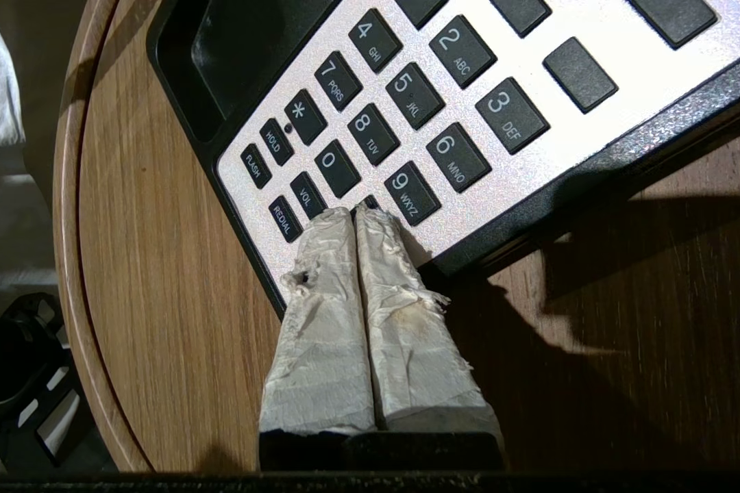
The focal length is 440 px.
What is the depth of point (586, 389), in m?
0.14
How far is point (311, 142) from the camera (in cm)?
14.2
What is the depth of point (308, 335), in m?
0.08
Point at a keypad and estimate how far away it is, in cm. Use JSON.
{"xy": [417, 100], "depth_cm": 11.8}
